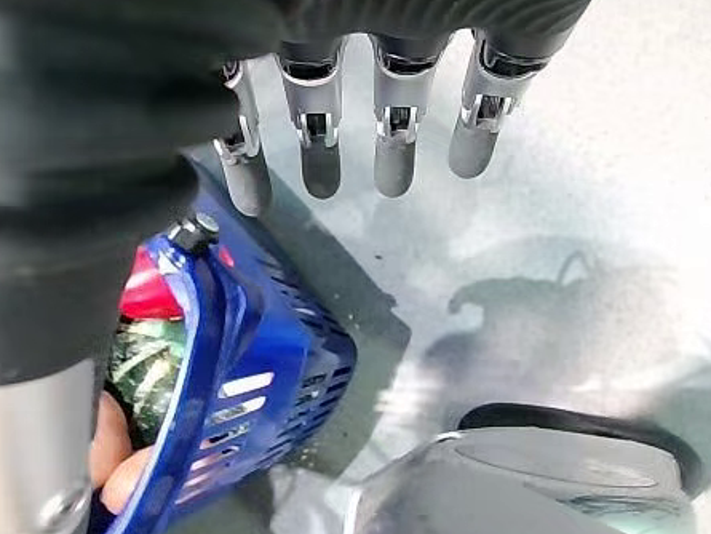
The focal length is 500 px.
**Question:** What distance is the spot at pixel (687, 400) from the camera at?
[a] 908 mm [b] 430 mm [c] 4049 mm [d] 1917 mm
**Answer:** b

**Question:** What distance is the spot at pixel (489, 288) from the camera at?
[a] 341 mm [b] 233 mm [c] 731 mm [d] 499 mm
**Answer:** d

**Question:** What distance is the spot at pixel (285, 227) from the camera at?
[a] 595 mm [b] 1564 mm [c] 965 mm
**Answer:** a

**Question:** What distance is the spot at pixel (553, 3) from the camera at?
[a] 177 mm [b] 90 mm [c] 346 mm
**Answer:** b

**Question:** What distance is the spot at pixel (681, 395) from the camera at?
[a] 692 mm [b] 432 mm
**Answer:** b

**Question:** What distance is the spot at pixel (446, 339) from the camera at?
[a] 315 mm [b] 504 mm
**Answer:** b

